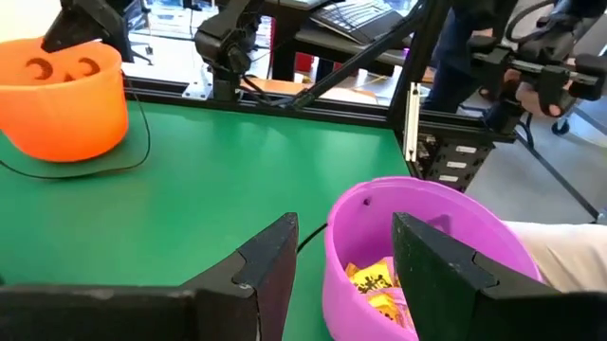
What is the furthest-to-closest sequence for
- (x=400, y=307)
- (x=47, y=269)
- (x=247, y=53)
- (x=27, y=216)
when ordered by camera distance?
1. (x=247, y=53)
2. (x=27, y=216)
3. (x=47, y=269)
4. (x=400, y=307)

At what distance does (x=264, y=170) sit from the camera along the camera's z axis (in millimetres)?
503

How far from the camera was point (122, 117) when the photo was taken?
0.48 metres

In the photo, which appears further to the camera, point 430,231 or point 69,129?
point 69,129

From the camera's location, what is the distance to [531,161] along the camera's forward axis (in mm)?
2211

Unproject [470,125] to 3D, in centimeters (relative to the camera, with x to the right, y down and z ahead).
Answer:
(37.4, -11.0, 69.4)

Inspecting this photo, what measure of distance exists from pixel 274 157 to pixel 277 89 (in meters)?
0.25

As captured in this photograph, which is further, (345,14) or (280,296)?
(345,14)

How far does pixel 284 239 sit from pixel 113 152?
50.6 cm

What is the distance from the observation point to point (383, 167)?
0.55 metres

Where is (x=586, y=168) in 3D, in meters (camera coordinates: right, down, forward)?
(2.053, -0.043, 2.223)

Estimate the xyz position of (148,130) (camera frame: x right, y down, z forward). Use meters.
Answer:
(-0.278, -0.077, 0.540)

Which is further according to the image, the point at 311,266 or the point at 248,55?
the point at 248,55

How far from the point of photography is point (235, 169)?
49.6cm

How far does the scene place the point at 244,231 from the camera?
0.41 m

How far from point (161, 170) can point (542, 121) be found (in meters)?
3.29

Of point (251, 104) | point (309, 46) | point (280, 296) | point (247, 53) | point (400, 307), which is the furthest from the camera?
point (309, 46)

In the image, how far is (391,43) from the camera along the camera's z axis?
1.791ft

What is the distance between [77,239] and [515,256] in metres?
0.48

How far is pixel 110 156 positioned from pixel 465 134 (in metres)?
0.68

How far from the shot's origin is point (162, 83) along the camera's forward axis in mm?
647

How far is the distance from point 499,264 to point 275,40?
95.9cm

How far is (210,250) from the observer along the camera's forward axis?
37.8 centimetres
